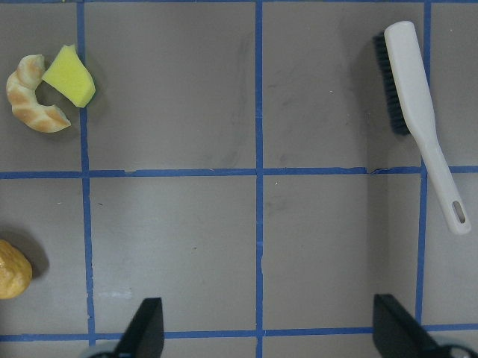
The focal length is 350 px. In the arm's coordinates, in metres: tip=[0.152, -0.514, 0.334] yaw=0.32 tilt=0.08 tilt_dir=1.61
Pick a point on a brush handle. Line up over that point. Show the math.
Brush handle: at (452, 205)
Where the gripper would land: (245, 215)
Gap right in the image ≈ 0.252 m
Gap up in the image ≈ 0.017 m
Image right, in the arm's axes = (cos(yaw), sin(yaw)) = (cos(0.32), sin(0.32)) = (0.949, 0.315)
Image up, in the arm's axes = (-sin(yaw), cos(yaw)) = (-0.315, 0.949)
Move = gap right × image right + gap up × image up = 0.252 × (0.949, 0.315) + 0.017 × (-0.315, 0.949) = (0.234, 0.096) m
Goal = tip + move = (0.152, -0.514) + (0.234, 0.096) = (0.386, -0.418) m
Length of the move = √(0.234² + 0.096²) = 0.253 m
Lined up before moving (within 0.02 m)? 0.253 ≥ 0.02, so no
